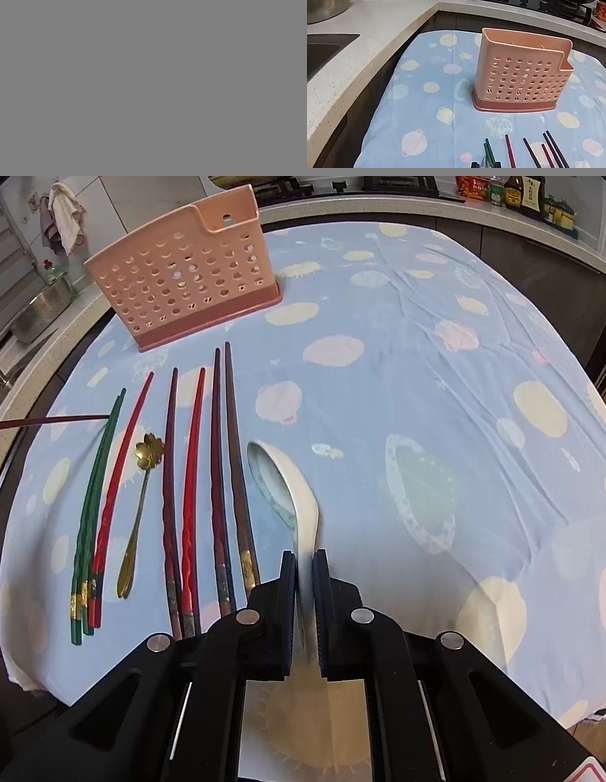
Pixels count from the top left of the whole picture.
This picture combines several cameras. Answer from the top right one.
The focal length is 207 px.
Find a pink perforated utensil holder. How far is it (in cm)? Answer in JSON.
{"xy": [522, 73], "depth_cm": 35.1}
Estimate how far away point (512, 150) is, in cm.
34.8
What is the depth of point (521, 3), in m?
0.87
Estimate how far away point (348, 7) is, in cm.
62.9
